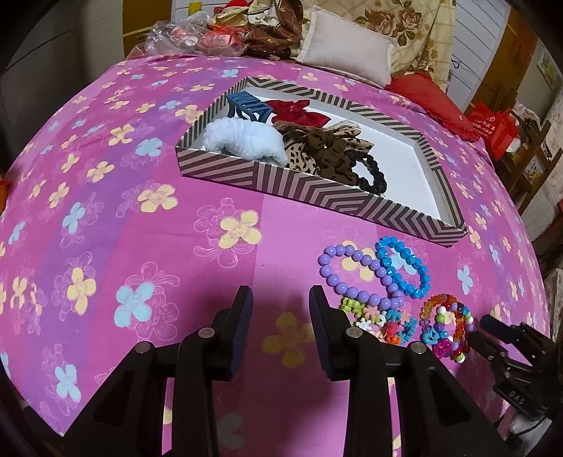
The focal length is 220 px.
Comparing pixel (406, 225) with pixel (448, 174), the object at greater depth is pixel (448, 174).
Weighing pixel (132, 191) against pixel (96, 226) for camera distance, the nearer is pixel (96, 226).
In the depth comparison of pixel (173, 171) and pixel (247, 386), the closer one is pixel (247, 386).
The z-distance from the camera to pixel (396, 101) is 44 cm.
